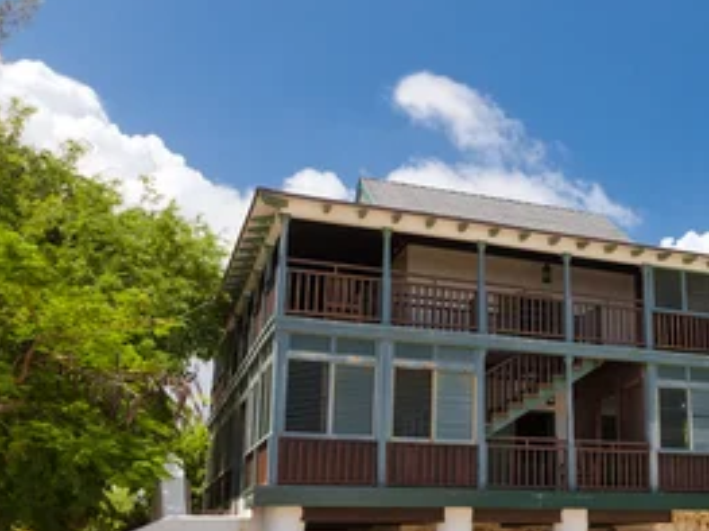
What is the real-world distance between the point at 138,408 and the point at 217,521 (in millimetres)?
3423

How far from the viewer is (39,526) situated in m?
17.8

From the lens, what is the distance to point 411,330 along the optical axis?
593 inches

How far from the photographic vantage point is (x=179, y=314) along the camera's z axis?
21.9 m

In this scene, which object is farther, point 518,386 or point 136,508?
point 136,508

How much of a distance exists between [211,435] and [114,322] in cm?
1055

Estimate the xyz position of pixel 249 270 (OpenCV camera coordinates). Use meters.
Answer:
(-2.01, 0.14, 18.95)

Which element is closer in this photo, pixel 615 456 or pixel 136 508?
pixel 615 456

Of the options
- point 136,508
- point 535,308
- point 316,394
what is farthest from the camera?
point 136,508

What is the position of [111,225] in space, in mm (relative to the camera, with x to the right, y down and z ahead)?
(-4971, -795, 20643)

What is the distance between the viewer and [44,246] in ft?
56.9

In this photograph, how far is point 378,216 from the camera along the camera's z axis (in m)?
15.1

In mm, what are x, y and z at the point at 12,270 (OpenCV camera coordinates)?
(-4247, 113, 12639)

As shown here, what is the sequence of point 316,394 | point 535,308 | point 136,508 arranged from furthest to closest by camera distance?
1. point 136,508
2. point 535,308
3. point 316,394

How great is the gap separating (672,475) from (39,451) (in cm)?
1074

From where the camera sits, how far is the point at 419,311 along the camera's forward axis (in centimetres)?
1611

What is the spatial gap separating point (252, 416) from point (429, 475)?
3624mm

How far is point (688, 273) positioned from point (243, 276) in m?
9.10

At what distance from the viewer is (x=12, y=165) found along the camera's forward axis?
19.8m

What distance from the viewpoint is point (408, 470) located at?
14455 millimetres

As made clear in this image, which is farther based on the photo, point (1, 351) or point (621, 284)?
point (621, 284)

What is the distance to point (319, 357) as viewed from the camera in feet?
48.0

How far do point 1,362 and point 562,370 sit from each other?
9135 mm
